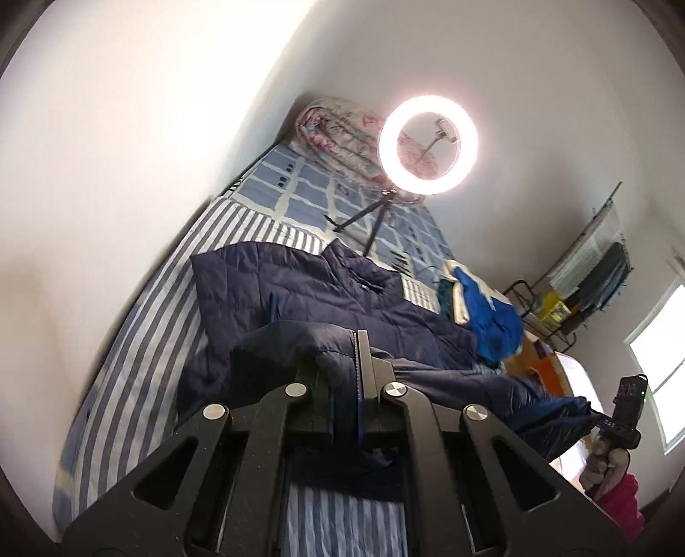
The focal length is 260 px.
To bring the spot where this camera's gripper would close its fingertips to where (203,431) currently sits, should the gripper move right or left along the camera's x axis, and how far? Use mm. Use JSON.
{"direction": "left", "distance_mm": 38}

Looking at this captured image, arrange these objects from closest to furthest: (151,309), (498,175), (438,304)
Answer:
1. (151,309)
2. (438,304)
3. (498,175)

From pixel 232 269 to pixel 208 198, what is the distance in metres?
0.222

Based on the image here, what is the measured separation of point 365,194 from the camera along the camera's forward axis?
1149mm

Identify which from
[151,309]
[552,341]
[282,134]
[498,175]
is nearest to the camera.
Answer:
[151,309]

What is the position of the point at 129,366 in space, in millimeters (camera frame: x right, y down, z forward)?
(-267, 117, 234)

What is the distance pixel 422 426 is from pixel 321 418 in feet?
0.097

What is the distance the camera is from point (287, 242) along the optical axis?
1.980 feet

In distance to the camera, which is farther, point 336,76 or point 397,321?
point 336,76

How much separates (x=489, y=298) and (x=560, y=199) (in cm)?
170.0

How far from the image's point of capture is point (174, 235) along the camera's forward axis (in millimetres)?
399

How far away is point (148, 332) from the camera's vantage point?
0.280 metres

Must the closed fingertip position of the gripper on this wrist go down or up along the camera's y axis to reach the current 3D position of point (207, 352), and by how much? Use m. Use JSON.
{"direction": "down", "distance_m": 0.072}

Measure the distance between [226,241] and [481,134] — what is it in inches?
64.50

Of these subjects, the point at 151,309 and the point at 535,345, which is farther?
the point at 535,345

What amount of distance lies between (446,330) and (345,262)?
1.004ft

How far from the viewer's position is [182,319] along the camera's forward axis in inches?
12.85

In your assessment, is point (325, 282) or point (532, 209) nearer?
point (325, 282)

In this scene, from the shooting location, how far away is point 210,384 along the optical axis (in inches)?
11.05

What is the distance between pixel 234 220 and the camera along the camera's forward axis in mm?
550

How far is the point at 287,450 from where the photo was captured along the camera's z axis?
0.189 feet

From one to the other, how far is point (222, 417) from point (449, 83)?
171.9cm

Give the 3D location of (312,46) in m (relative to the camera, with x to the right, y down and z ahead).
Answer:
(-0.082, -0.609, 0.517)

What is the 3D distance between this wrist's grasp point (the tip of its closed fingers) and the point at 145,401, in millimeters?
279

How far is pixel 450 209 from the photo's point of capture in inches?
68.82

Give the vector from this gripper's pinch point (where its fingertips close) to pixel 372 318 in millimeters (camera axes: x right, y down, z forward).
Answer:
(60, 58, 404)

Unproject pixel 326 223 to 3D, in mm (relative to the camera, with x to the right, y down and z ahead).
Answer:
(-50, -148, 783)
